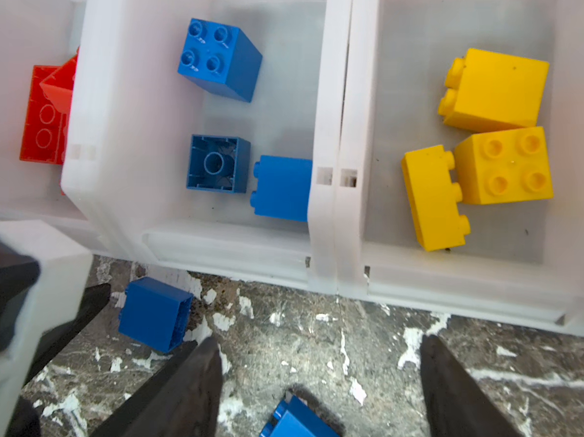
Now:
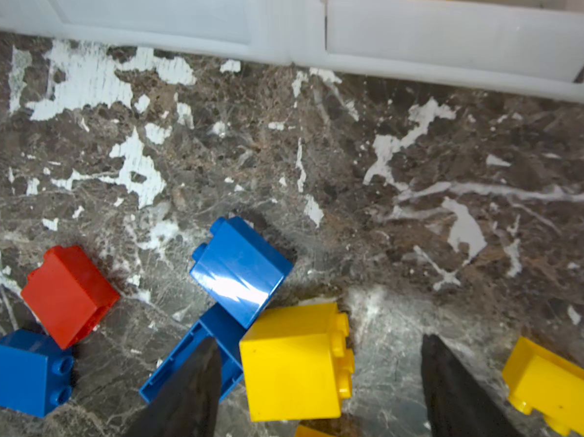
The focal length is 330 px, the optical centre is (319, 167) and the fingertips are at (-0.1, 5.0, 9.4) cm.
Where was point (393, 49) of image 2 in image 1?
[417, 284]
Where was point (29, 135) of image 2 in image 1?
[114, 320]
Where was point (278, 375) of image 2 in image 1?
out of view
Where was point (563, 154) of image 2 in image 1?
[557, 347]
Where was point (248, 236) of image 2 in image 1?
[305, 420]
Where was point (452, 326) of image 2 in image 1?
out of view
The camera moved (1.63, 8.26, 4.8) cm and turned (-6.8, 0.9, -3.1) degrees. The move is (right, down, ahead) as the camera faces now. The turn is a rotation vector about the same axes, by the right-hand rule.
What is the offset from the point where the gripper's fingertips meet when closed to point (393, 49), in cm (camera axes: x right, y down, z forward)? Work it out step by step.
Same point in image 1: (417, 284)
Lens distortion: small
Corrected for the turn = (417, 284) rotated by (6.8, -0.9, 3.1) degrees = (403, 246)
Parallax in y = 246 - 49 = 197 px
Pixels from centre = 246 - 167 = 79 px
Depth = (focal length * move down - pixels from centre * move ahead) / parallax = (330 * 8.26 - 79 * 4.8) / 197 = (2725.8 - 379.2) / 197 = 2346.6 / 197 = 11.9 cm
Right of the camera ≈ 2.7 cm
Down from the camera ≈ -4.0 cm
From the fingertips = (right, down, depth) - fingertips = (2.7, -4.0, 11.9) - (-0.1, 5.0, 9.4) = (2.8, -9.0, 2.5) cm
Between the fingers? no
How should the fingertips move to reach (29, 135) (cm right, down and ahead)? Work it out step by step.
Same point in image 1: (114, 320)
Lens distortion: small, but non-square pixels can throw off triangulation
Depth ≈ 19.2 cm
Right of the camera ≈ -17.0 cm
Down from the camera ≈ -1.7 cm
From the fingertips = (right, down, depth) - fingertips = (-17.0, -1.7, 19.2) - (-0.1, 5.0, 9.4) = (-16.9, -6.7, 9.8) cm
Between the fingers? no
